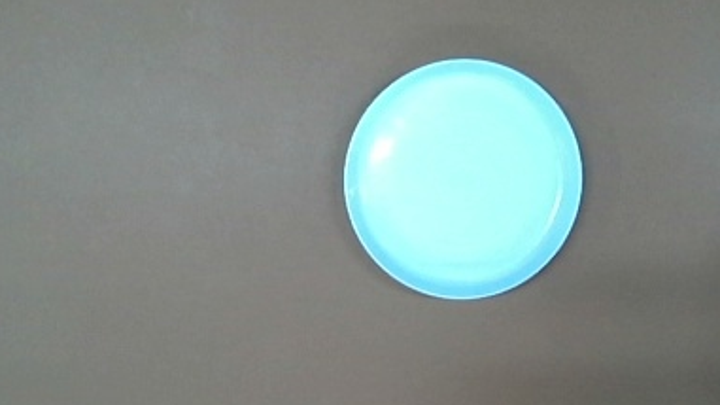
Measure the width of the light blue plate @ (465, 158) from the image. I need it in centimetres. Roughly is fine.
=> I'd say 18 centimetres.
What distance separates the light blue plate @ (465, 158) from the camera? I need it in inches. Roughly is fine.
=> That's 23 inches.
